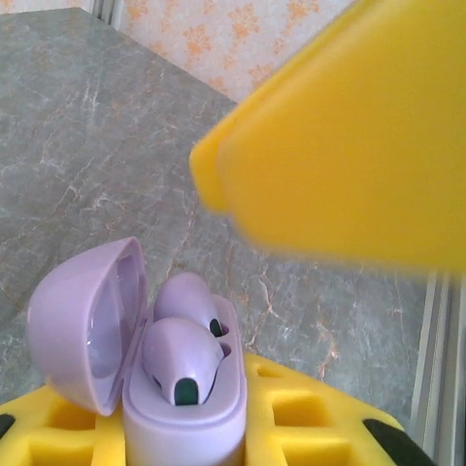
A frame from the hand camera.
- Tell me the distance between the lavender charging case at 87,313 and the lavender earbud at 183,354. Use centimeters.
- Roughly 1.6 centimeters.
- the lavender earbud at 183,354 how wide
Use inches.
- Roughly 0.5 inches.
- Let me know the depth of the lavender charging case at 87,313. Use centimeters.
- Roughly 5.8 centimeters.
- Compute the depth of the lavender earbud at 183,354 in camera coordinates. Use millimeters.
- Roughly 60 millimeters.
